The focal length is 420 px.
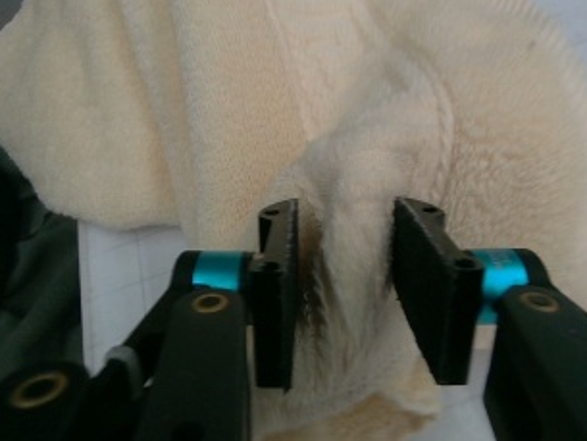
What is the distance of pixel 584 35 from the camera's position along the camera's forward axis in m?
0.180

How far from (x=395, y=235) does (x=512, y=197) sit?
47mm

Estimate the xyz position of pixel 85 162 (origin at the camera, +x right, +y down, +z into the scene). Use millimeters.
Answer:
(-88, -24, 178)

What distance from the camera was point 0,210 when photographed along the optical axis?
28.7 centimetres

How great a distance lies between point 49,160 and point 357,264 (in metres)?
0.151

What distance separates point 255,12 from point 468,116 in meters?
0.085

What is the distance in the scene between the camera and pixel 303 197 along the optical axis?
128 millimetres

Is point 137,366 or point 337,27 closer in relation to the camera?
point 137,366

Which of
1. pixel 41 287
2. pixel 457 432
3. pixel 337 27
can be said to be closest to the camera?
pixel 457 432

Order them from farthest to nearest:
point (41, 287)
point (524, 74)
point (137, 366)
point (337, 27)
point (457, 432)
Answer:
1. point (41, 287)
2. point (337, 27)
3. point (524, 74)
4. point (457, 432)
5. point (137, 366)

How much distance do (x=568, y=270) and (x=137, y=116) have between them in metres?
0.164

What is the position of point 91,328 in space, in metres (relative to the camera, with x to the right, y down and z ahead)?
(-0.080, 0.043, 0.168)

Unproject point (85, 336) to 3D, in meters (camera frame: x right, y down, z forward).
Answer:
(-0.082, 0.046, 0.168)

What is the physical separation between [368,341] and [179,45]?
0.117 metres

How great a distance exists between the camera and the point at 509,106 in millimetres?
133

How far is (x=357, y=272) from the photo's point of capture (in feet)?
0.337

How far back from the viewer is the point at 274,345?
2.99 inches

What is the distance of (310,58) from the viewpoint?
162 mm

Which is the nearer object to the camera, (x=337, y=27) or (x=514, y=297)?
(x=514, y=297)

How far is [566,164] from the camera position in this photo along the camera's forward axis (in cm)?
12.8

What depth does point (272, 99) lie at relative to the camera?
152mm

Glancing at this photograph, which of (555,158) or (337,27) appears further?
(337,27)

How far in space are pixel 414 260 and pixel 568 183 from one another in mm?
72
